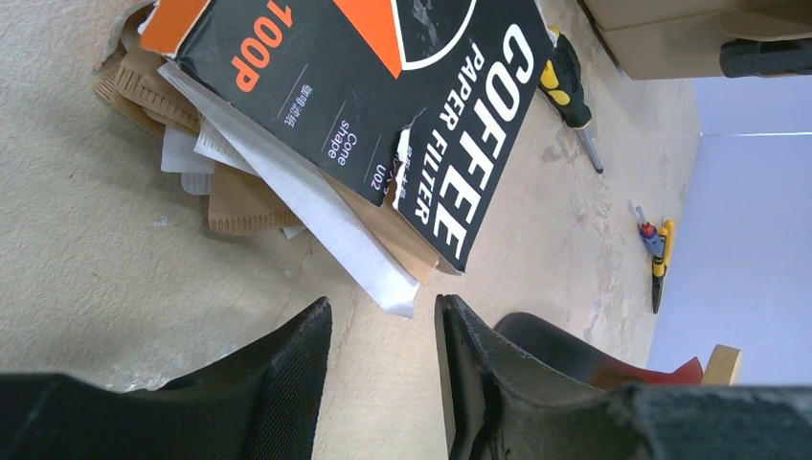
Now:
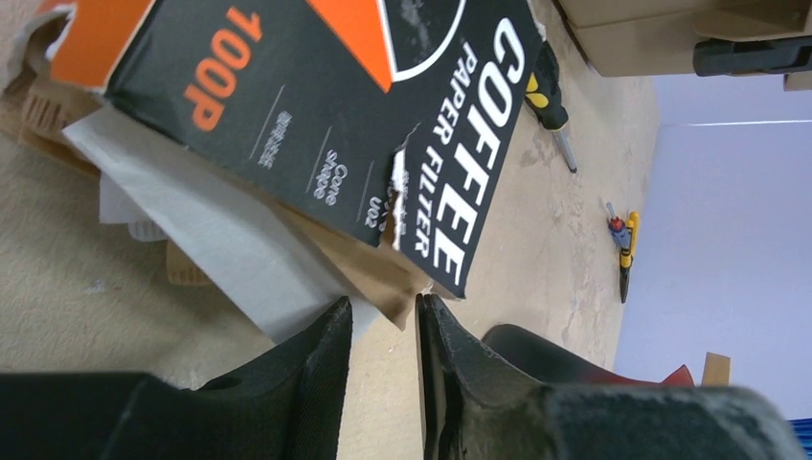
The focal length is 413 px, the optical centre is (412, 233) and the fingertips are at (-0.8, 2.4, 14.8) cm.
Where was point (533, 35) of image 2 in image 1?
[544, 41]
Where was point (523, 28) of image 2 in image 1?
[533, 34]
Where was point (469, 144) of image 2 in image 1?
[475, 133]
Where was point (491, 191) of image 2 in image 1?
[496, 178]
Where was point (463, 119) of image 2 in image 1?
[470, 110]
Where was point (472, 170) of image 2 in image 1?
[477, 156]
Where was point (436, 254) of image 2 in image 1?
[436, 225]
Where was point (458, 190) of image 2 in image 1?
[462, 173]
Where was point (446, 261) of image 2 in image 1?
[447, 234]
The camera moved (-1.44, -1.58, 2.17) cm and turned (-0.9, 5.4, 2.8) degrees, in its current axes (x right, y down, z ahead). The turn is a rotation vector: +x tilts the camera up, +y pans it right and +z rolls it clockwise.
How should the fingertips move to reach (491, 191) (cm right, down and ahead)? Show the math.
Same point in image 1: (496, 178)
Lens distortion: small
Corrected for the turn = (496, 178) rotated by (0.9, -5.4, -2.8) degrees = (453, 169)
Disparity in x = 453 - 491 = -38 px
Pixels from centre = 453 - 412 = 41 px
Depth = (focal length · move right - pixels from centre · move ahead) / disparity = (413 · (-1.44) - 41 · 2.17) / (-38) = (-594.72 - 88.97) / (-38) = -683.69 / (-38) = 18.0 cm
Right of the camera = (x - centre x) · depth / focal length = (491 - 412) · 18.0 / 413 = 3.4 cm
Down from the camera = (y - centre y) · depth / focal length = (191 - 233) · 18.0 / 413 = -1.8 cm
Offset = (right, down, depth) - fingertips = (3.4, -1.8, 18.0) - (-0.8, 2.4, 14.8) = (4.2, -4.2, 3.2) cm
Would the fingertips close on that exact spot? no
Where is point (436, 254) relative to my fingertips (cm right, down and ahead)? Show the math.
Same point in image 1: (436, 225)
Lens distortion: small
Corrected for the turn = (436, 225) rotated by (0.9, -5.4, -2.8) degrees = (396, 218)
Disparity in x = 396 - 436 = -40 px
Pixels from centre = 396 - 412 = -16 px
Depth = (focal length · move right - pixels from centre · move ahead) / disparity = (413 · (-1.44) - (-16) · 2.17) / (-40) = (-594.72 - (-34.72)) / (-40) = -560 / (-40) = 14.0 cm
Right of the camera = (x - centre x) · depth / focal length = (436 - 412) · 14.0 / 413 = 0.8 cm
Down from the camera = (y - centre y) · depth / focal length = (254 - 233) · 14.0 / 413 = 0.7 cm
Offset = (right, down, depth) - fingertips = (0.8, 0.7, 14.0) - (-0.8, 2.4, 14.8) = (1.6, -1.7, -0.8) cm
Would the fingertips close on that exact spot? maybe
